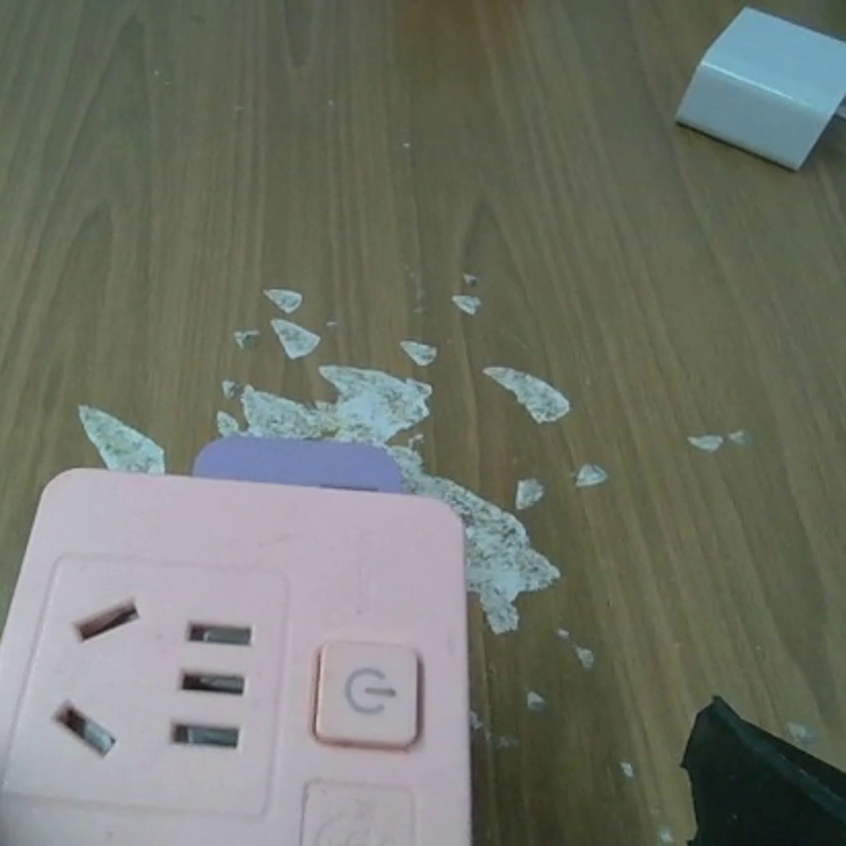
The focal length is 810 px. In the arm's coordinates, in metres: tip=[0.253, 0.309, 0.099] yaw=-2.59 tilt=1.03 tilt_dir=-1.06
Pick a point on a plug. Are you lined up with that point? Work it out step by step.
Plug: pixel (220, 764)
Spot straight below the gripper: (325, 771)
Gap right in the image ≈ -0.013 m
Gap up in the image ≈ 0.001 m
Image right, in the arm's axes = (cos(yaw), sin(yaw)) = (cos(-2.59), sin(-2.59)) = (-0.852, -0.524)
Image up, in the arm's axes = (-sin(yaw), cos(yaw)) = (0.524, -0.852)
Move = gap right × image right + gap up × image up = -0.013 × (-0.852, -0.524) + 0.001 × (0.524, -0.852) = (0.012, 0.006) m
Goal = tip + move = (0.253, 0.309) + (0.012, 0.006) = (0.265, 0.315) m
Distance to move = √(0.012² + 0.006²) = 0.013 m
Lined up (within 0.02 m)? 0.013 < 0.02, so yes
